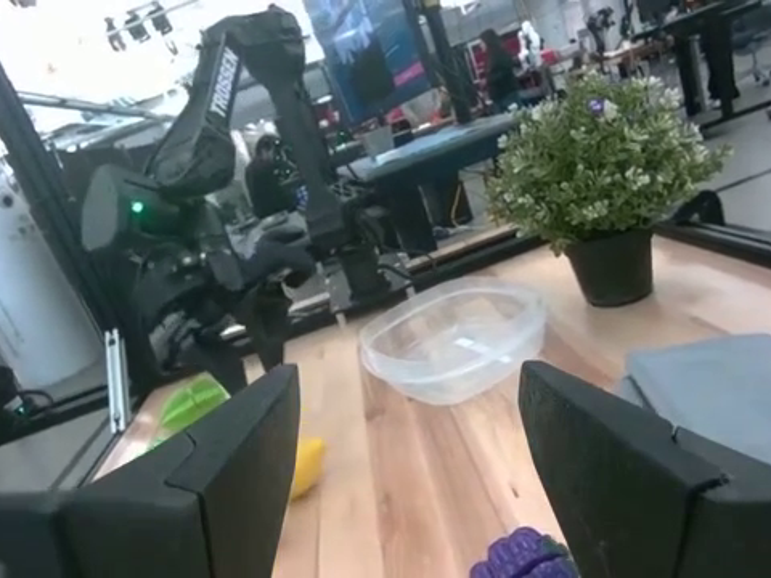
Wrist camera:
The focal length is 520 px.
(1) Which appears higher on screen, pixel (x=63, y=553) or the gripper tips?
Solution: The gripper tips
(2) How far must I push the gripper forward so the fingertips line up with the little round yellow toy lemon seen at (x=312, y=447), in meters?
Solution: About 0.260 meters
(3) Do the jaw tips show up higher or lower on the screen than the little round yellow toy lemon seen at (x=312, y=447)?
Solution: Higher
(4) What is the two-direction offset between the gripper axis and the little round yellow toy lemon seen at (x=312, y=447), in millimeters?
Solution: 52 millimeters to the left, 214 millimeters down
